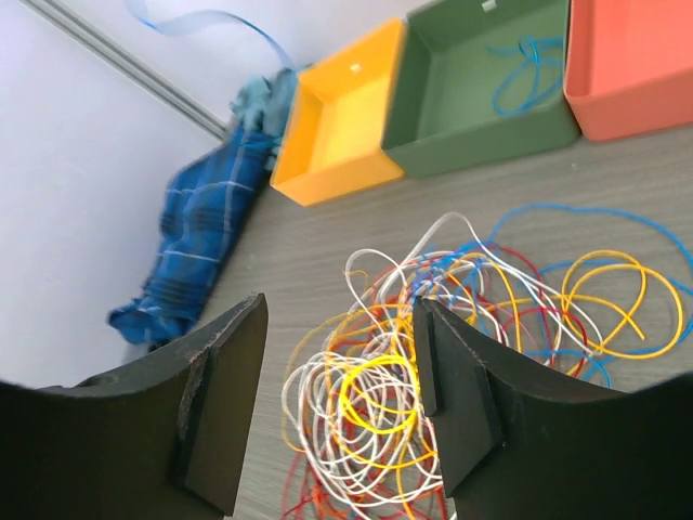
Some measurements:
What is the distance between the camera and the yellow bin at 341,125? About 61.8 centimeters
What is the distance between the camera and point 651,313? About 28.0 centimeters
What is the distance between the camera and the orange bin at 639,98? About 29.7 centimeters
